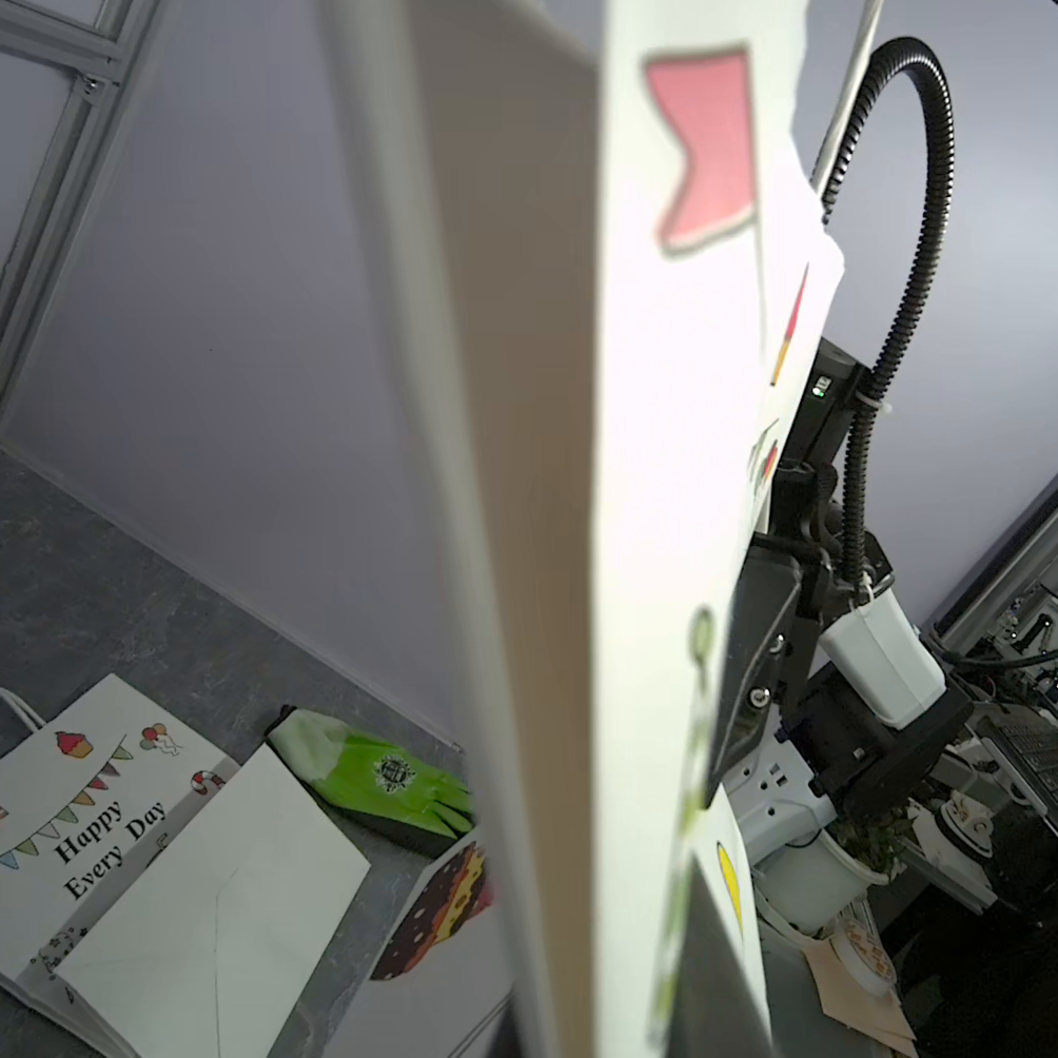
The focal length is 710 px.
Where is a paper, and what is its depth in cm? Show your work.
Position in the image: (192, 965)
Edges: (153, 860), (300, 993)
Apparent size = sqrt((300 - 153)**2 + (993 - 860)**2) = 198 px
True size ~ 14.0 cm
Depth = focal length * true size / apparent size = 710 * 14.0 / 198 = 50.2 cm
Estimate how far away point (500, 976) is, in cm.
9.8
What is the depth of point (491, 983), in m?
0.10
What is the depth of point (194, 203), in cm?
71.7
